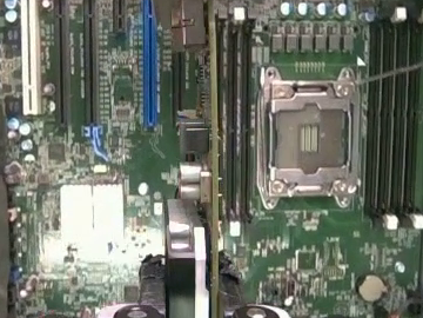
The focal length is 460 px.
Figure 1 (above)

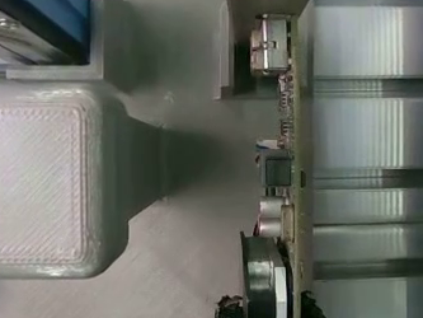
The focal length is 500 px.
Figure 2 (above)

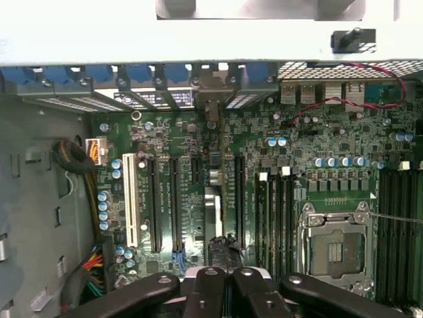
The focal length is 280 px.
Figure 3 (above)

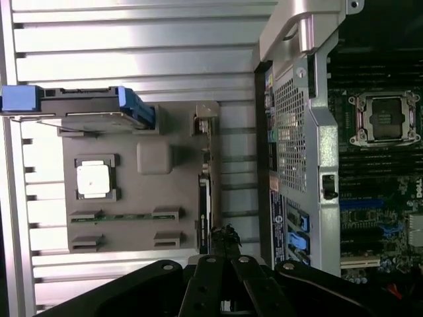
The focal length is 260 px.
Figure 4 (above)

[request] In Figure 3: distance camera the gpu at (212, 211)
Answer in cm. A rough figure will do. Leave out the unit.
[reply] 21
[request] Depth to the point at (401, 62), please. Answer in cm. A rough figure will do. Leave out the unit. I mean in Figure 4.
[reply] 35
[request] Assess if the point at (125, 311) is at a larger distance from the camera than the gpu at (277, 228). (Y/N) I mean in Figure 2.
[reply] Y
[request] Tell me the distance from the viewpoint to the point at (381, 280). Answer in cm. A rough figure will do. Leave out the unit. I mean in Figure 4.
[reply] 35
